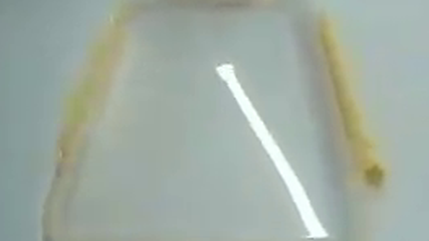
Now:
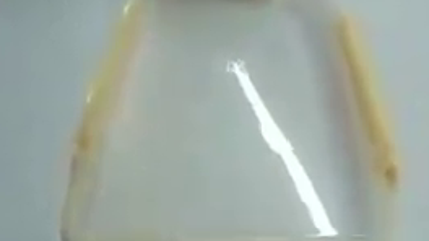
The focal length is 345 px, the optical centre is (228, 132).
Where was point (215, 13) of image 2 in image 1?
[195, 21]
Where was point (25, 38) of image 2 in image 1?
[12, 53]
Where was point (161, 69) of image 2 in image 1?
[140, 77]
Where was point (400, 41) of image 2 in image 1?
[385, 39]
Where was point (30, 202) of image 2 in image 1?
[12, 210]
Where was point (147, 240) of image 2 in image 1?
out of view
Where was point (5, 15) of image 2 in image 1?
out of view
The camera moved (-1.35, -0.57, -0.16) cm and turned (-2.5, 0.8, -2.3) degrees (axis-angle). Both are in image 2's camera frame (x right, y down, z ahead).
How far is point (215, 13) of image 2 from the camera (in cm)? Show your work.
Match in image 1: (195, 21)
Lens distortion: too large to triangulate
Depth ≈ 22.7 cm
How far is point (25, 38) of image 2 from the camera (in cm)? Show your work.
Match in image 1: (12, 53)
Lens distortion: too large to triangulate
Depth ≈ 21.3 cm
